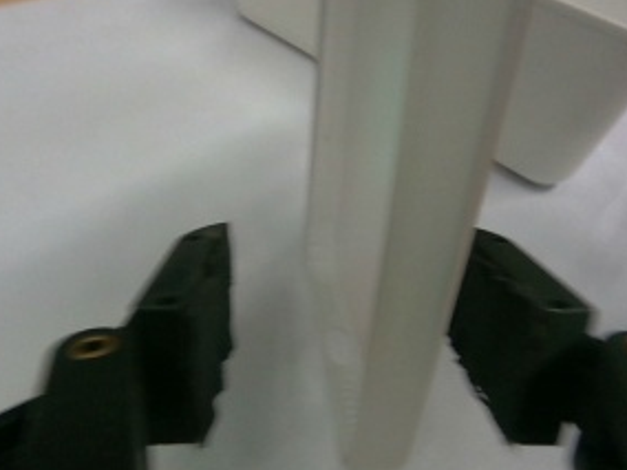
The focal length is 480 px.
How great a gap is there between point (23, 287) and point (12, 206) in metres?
0.049

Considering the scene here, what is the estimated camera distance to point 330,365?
0.620 feet

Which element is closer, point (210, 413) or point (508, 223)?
point (210, 413)

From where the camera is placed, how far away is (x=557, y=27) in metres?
0.226

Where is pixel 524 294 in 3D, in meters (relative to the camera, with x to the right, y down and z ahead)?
(0.034, 0.010, 0.079)

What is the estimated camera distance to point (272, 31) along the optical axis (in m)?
0.350

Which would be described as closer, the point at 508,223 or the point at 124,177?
the point at 124,177

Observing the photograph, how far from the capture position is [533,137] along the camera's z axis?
0.866 ft

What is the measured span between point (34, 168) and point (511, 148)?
0.254 meters

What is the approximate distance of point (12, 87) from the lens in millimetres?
273

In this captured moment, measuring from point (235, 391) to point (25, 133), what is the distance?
0.600ft

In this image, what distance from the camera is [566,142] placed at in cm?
25.6

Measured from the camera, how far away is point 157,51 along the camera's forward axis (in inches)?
12.69

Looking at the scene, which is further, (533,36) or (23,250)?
(533,36)

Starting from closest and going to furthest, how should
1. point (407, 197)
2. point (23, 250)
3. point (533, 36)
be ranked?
point (407, 197) → point (23, 250) → point (533, 36)

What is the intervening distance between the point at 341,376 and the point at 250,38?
0.264 m

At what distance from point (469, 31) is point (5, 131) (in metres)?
0.265

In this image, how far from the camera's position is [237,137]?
27.4cm

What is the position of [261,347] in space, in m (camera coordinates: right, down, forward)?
(-0.021, 0.045, 0.189)

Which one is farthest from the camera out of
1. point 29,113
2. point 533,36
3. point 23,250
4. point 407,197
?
point 29,113

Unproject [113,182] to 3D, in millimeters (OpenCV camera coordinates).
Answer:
(-100, -26, 236)

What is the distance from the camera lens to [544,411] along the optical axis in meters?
0.080
